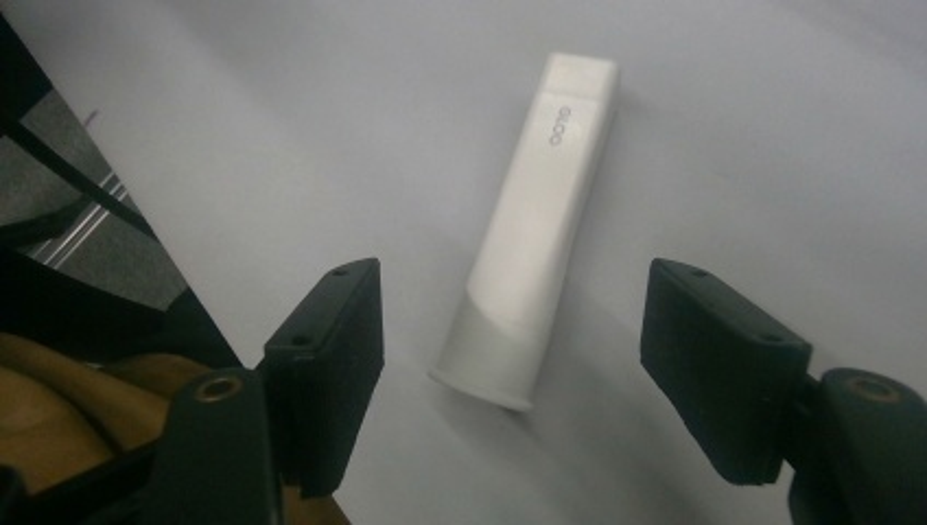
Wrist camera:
What's the grasp width for the white plastic tube in centimeters?
=> 2.0
For this image, determine the depth of the white plastic tube. Measure in centimeters.
=> 10.7
I'm curious how long the white plastic tube is. Measure in centimeters.
=> 8.8
